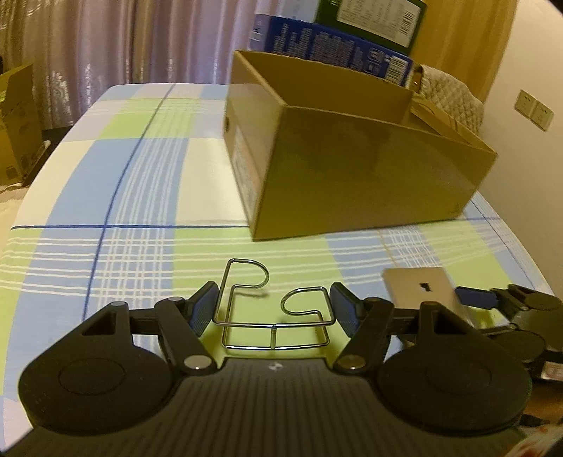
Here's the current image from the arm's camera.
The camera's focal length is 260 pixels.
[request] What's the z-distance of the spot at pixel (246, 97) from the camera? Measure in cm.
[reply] 23.5 cm
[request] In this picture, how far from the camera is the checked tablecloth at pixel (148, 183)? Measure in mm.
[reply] 267 mm
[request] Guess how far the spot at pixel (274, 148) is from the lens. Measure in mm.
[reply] 173 mm
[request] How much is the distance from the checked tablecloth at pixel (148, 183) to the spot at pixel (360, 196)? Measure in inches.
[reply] 8.8 in
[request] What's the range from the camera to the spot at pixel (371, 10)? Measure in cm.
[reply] 30.9 cm
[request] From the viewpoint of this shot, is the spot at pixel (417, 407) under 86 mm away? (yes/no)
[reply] yes
